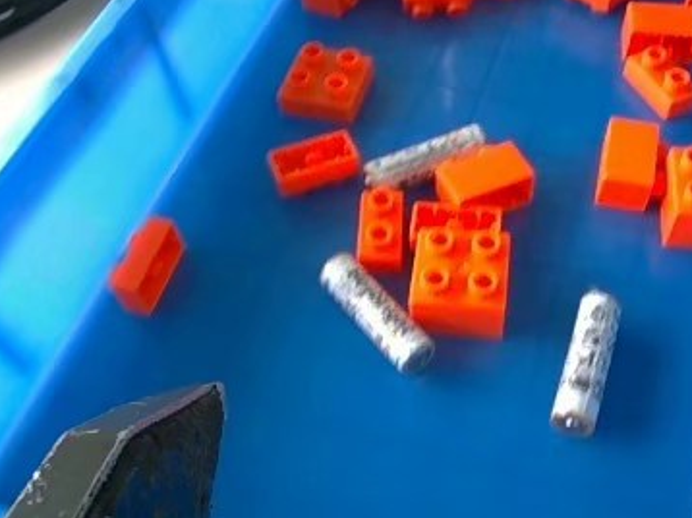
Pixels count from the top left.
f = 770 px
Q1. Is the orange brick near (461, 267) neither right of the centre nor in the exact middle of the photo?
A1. no

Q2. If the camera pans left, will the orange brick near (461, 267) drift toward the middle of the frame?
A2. no

